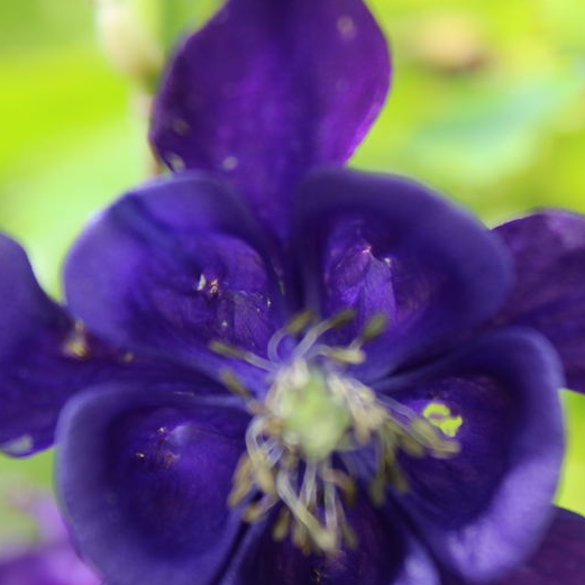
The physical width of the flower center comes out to 1.3 centimeters.
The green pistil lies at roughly 11.3 centimeters from the camera.
